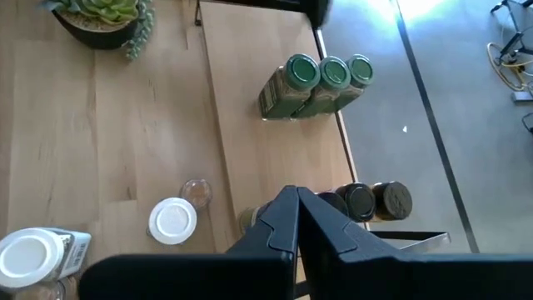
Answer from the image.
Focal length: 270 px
<question>From the camera's view, does putting your hand on the left side of the white-capped jar seen at <43, 252> and pushing move the white-capped jar seen at <43, 252> toward the green-capped spice jar seen at <286, 92>?</question>
<answer>yes</answer>
<question>Scanning the photo from top to bottom, which of the green-capped spice jar seen at <286, 92> or the white-capped jar seen at <43, 252> would you reach first?</question>
<answer>the green-capped spice jar</answer>
<question>To touch the white-capped jar seen at <43, 252>, would the camera have to travel farther than the green-capped spice jar seen at <286, 92> is from it?</question>
<answer>no</answer>
<question>If the white-capped jar seen at <43, 252> got shoved toward the green cap seen at <302, 73>, would it move to the right from the camera's view?</question>
<answer>yes</answer>
<question>Would the green-capped spice jar seen at <286, 92> lead if the green-capped spice jar seen at <286, 92> and the white-capped jar seen at <43, 252> got reeled in toward the camera together?</question>
<answer>no</answer>
<question>Treated as a south-up map, would the green cap seen at <302, 73> lie to the north of the white-capped jar seen at <43, 252>?</question>
<answer>no</answer>
